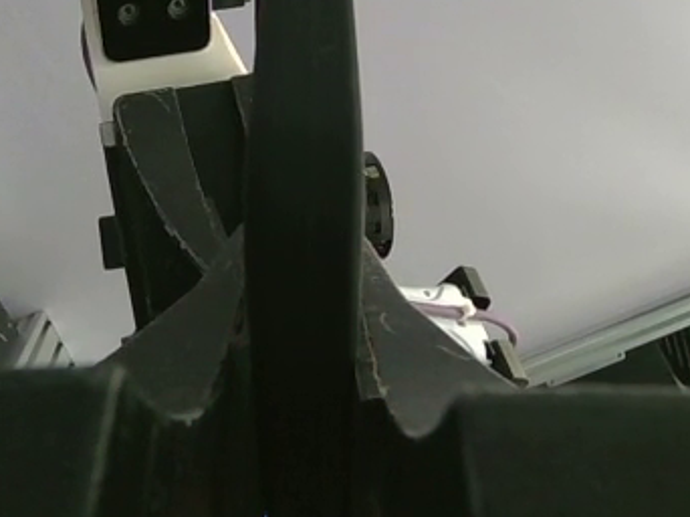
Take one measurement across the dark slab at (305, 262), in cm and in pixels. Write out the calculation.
True span ≈ 1.2 cm
Edge pixels: (247, 262), (362, 262)
Span in the image = 362 - 247 = 115 px
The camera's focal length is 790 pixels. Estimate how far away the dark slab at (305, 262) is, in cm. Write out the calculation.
Depth = focal length × true span / span in the image = 790 × 1.2 / 115 = 8.2 cm
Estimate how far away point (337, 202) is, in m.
0.082
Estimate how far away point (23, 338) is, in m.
0.823
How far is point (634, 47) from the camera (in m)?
0.857
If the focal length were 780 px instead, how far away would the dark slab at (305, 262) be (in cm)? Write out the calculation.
Depth = focal length × true span / span in the image = 780 × 1.2 / 115 = 8.1 cm
